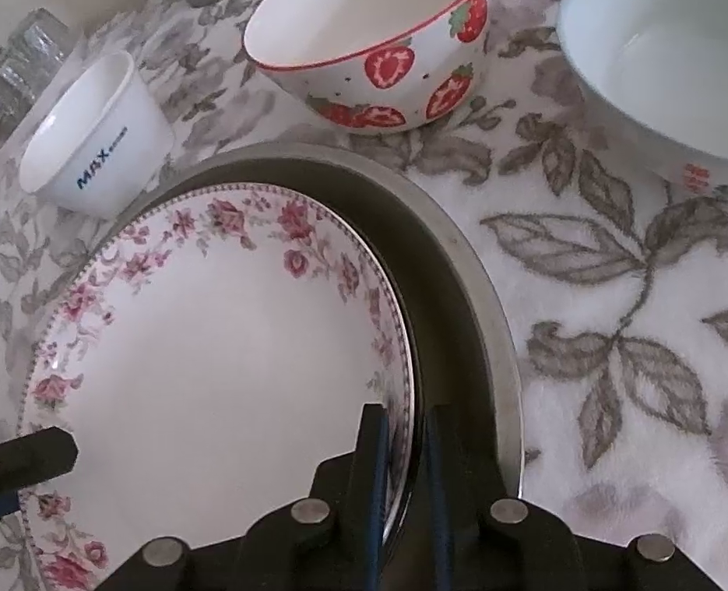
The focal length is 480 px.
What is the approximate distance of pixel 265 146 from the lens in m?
0.19

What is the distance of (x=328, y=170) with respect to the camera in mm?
170

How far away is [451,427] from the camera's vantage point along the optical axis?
10.6cm

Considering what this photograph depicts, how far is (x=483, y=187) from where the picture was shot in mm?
178

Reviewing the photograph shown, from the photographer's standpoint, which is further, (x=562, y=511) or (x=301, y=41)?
(x=301, y=41)

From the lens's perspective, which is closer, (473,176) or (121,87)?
(473,176)

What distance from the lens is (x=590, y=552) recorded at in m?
0.07

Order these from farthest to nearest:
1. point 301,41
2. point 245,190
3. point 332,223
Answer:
point 301,41
point 245,190
point 332,223

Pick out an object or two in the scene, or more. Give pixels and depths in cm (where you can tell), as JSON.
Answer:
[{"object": "strawberry bowl", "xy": [374, 33]}, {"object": "small white bowl", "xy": [97, 142], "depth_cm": 23.2}, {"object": "wide steel basin", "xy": [467, 305], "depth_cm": 12.9}, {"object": "pale blue bowl", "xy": [716, 72], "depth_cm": 13.6}]

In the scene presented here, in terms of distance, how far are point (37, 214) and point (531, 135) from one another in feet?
1.31

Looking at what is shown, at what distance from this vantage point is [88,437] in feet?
0.61

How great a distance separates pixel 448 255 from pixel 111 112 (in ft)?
0.70

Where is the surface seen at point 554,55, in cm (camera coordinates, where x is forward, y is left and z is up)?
(19.2, -8.8, 11.3)

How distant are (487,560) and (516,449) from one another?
1.74 inches

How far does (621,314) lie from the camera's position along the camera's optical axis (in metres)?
0.14

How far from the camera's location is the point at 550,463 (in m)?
0.13

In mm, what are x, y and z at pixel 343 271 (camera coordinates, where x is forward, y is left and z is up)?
(157, 7, 8)

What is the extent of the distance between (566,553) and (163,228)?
19.3cm
